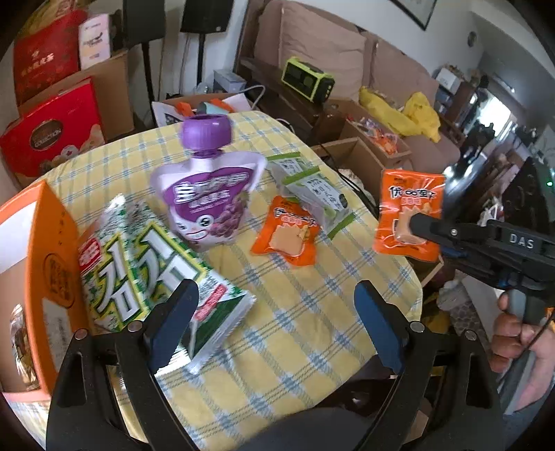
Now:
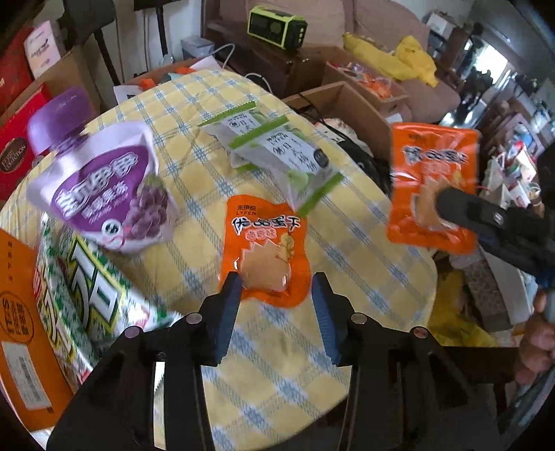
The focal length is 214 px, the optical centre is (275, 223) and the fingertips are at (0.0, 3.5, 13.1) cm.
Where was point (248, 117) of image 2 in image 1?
[294, 163]
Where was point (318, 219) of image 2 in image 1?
[340, 242]
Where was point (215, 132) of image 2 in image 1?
[271, 169]
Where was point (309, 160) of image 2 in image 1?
[336, 201]
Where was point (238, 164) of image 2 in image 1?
[286, 196]
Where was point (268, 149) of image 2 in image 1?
[309, 189]
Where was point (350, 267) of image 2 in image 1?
[360, 277]
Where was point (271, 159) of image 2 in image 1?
[312, 196]
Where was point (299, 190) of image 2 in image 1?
[330, 220]
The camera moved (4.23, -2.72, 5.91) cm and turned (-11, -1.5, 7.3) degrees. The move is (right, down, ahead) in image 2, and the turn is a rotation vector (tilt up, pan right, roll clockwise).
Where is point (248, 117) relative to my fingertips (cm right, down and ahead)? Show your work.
Match in image 1: (294, 163)
Lens distortion: too large to triangulate
Depth: about 18.5 cm
Right of the camera: about -2.6 cm
Down from the camera: about -10.1 cm
From the fingertips = (right, down, depth) - fingertips = (-2.6, -10.1, 18.5) - (0.0, 3.5, 13.1) = (-2.6, -13.6, 5.4) cm
If I closed now, would that point be between the fingertips? no
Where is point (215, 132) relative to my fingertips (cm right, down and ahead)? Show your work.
Match in image 1: (271, 169)
Lens distortion: too large to triangulate
Depth: about 17.1 cm
Right of the camera: about -5.3 cm
Down from the camera: about -8.0 cm
From the fingertips = (right, down, depth) - fingertips = (-5.3, -8.0, 17.1) - (0.0, 3.5, 13.1) = (-5.3, -11.5, 4.0) cm
If I closed now, would that point be between the fingertips? no
